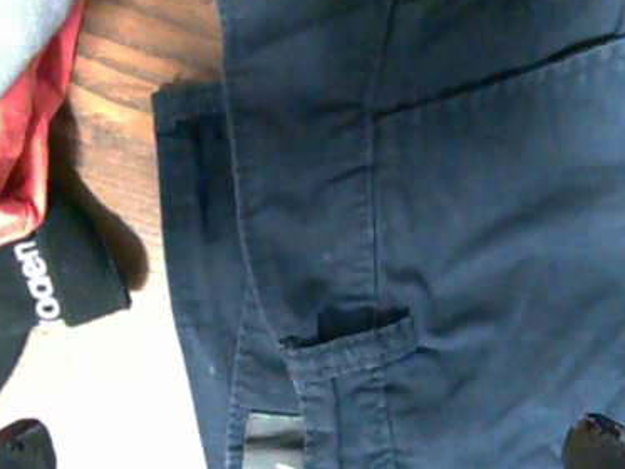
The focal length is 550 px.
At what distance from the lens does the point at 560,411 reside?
213mm

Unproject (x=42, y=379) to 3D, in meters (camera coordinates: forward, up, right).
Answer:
(0.198, -0.054, -0.100)

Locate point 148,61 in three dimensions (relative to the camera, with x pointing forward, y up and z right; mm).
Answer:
(196, 62, -59)

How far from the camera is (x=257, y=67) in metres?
0.198

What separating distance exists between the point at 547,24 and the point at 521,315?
11.0 centimetres

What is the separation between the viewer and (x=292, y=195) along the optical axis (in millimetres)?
201

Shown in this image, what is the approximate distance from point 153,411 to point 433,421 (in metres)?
0.107

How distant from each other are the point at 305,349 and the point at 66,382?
0.294 ft

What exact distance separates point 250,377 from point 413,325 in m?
0.065

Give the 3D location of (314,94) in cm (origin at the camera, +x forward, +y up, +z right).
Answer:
(20.0, 5.1, 0.1)

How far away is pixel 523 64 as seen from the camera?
20.5cm

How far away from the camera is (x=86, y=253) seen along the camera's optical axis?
0.592 feet

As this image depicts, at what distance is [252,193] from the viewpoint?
199 mm

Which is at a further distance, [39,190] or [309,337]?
[309,337]

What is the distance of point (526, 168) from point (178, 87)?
0.132 m

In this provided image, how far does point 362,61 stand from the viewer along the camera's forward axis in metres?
0.200

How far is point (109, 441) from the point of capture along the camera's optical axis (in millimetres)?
201

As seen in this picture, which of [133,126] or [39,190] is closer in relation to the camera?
[39,190]

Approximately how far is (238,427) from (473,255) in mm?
111

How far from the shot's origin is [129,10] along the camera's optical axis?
0.194m

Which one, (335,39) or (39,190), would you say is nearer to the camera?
(39,190)
